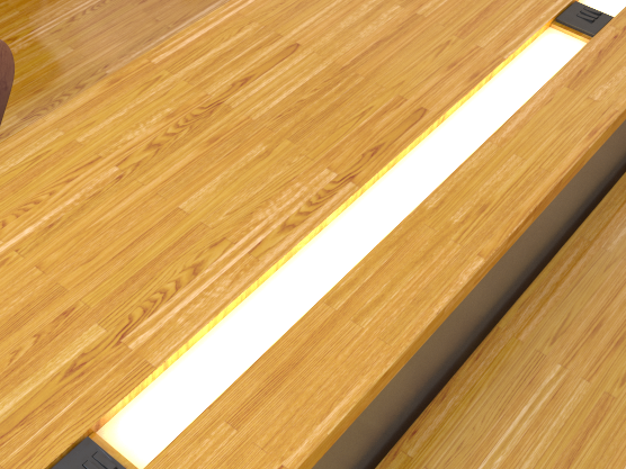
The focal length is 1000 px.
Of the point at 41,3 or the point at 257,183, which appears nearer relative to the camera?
the point at 257,183

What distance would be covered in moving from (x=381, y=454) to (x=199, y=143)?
61 cm

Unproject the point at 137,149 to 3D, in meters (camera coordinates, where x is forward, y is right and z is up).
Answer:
(1.69, -0.30, 0.15)

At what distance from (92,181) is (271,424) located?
534mm

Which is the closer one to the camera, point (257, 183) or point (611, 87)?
point (257, 183)

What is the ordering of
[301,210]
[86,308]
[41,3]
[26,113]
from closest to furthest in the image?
[86,308], [301,210], [26,113], [41,3]

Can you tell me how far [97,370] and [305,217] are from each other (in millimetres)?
433

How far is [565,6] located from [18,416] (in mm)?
1424

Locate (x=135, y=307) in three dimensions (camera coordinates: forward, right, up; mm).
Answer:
(1449, -259, -107)

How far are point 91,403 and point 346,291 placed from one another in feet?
1.36

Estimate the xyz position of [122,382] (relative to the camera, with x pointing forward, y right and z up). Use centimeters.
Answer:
(136, -26, -20)

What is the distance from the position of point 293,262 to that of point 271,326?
0.13m

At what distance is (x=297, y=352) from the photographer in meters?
1.43

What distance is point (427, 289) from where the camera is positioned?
1.54m

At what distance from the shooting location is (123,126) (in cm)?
172

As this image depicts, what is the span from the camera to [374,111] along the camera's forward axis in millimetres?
1818

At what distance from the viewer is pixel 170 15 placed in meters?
3.01

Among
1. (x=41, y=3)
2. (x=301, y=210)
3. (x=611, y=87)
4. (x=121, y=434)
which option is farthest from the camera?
(x=41, y=3)

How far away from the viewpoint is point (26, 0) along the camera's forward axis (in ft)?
9.83

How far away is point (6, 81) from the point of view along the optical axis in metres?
1.78

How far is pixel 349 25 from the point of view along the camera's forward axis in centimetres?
200

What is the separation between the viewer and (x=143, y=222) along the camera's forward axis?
1568 mm

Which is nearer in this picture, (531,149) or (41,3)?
(531,149)
